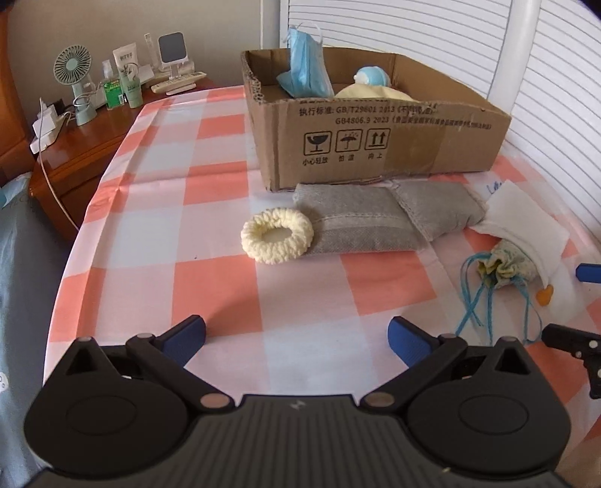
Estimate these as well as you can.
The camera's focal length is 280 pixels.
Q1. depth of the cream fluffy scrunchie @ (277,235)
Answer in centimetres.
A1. 17.7 centimetres

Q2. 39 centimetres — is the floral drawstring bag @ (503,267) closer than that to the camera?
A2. Yes

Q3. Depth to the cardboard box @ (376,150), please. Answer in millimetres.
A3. 204 millimetres

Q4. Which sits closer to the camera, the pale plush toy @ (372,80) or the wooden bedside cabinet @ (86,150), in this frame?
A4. The pale plush toy

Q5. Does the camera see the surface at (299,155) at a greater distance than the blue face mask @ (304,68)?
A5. No

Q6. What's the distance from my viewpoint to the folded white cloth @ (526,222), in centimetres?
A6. 19.0 centimetres

